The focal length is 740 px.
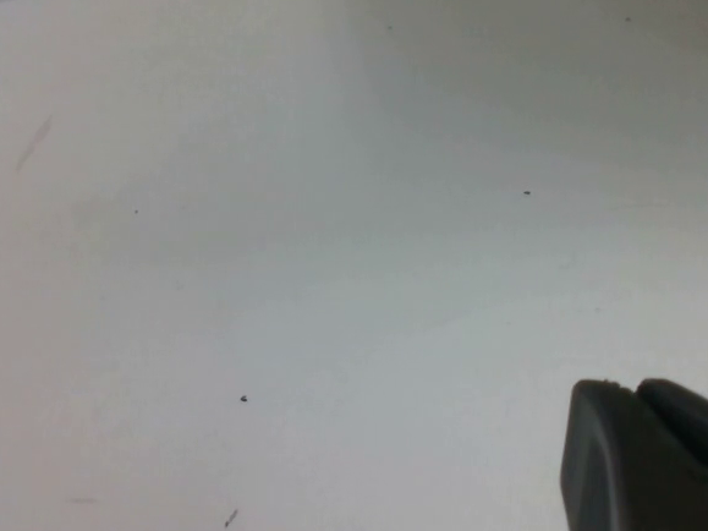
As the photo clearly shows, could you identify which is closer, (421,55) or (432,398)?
(432,398)

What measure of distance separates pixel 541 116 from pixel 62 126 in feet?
0.548

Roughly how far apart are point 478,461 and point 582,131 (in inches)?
4.45

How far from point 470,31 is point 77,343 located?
0.561 ft

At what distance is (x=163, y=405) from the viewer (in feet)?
0.661

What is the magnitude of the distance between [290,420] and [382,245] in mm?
59

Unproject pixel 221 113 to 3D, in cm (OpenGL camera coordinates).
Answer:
(-4.6, 5.4, -26.3)

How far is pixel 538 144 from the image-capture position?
234 mm

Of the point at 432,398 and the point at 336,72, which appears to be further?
the point at 336,72

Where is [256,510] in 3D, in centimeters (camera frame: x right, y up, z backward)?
(-2.4, -6.0, -18.1)

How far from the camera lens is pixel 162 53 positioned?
286 mm

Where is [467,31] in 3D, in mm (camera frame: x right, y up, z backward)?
(41, 84, -271)

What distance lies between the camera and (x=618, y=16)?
0.872 feet

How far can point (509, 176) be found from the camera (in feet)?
0.751

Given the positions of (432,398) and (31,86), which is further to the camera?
(31,86)

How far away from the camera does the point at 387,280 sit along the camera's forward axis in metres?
0.214

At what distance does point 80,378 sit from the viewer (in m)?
0.210

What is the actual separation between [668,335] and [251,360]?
0.110m

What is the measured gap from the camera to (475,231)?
219 millimetres

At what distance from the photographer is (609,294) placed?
201 millimetres

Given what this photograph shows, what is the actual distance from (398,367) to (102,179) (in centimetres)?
12.5
